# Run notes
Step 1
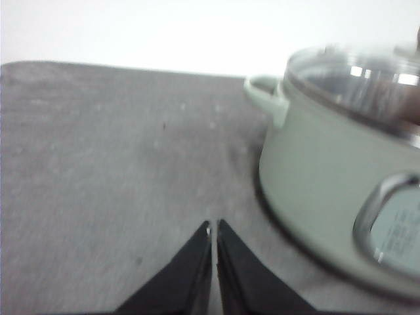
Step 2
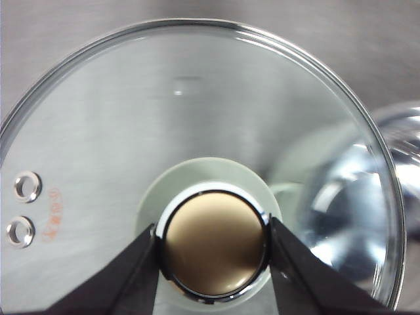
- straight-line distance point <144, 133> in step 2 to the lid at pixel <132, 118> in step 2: 2.5 centimetres
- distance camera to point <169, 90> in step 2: 37.8 centimetres
